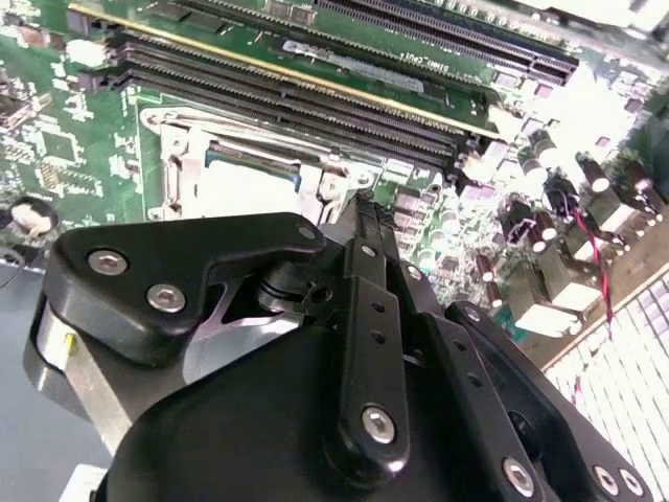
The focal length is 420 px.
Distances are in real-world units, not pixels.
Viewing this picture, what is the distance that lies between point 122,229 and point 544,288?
7.15 inches

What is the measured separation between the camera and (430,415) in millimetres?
78

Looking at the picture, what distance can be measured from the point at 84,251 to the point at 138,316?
0.056 feet

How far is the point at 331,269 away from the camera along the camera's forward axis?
4.45 inches

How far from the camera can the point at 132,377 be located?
6.9 centimetres

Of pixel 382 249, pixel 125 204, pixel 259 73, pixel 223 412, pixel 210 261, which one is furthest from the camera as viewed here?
pixel 125 204

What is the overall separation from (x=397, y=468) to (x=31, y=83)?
201 millimetres

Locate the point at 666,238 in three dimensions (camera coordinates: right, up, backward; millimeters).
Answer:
(130, 4, -160)

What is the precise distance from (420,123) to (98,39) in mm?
121

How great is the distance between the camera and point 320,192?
18.8 centimetres

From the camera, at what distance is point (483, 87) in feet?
0.493

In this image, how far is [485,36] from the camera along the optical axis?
13.1 centimetres

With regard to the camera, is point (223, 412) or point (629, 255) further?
point (629, 255)

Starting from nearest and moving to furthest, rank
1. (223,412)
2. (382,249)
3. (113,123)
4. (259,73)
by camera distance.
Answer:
(223,412) < (382,249) < (259,73) < (113,123)

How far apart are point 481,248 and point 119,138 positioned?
0.177 metres

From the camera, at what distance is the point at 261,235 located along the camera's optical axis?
100mm

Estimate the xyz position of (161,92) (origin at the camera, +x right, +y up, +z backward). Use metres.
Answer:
(-0.068, 0.062, -0.165)

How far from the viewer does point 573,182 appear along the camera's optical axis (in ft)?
0.576

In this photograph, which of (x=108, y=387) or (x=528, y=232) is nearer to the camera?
(x=108, y=387)

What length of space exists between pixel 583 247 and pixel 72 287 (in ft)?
0.615

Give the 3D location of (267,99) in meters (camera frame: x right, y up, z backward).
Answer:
(-0.026, 0.059, -0.163)

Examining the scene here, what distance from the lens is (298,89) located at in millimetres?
157

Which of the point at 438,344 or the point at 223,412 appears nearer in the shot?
the point at 223,412
